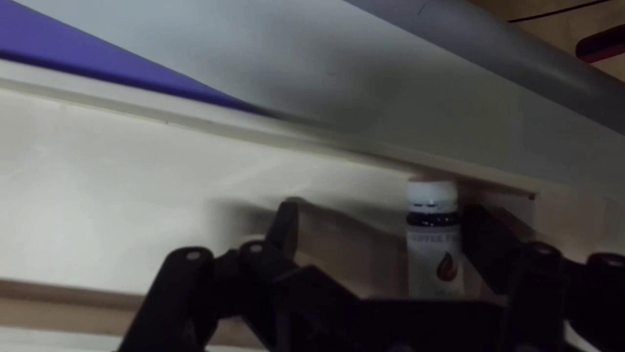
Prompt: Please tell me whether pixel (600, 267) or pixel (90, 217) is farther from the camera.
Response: pixel (90, 217)

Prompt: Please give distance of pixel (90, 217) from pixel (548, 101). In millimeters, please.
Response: approximately 226 mm

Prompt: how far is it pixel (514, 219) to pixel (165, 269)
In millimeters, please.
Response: approximately 147 mm

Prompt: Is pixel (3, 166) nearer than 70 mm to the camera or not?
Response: no

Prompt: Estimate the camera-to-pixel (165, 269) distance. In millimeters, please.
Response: approximately 104 mm

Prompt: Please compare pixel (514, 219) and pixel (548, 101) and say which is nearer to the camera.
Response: pixel (514, 219)

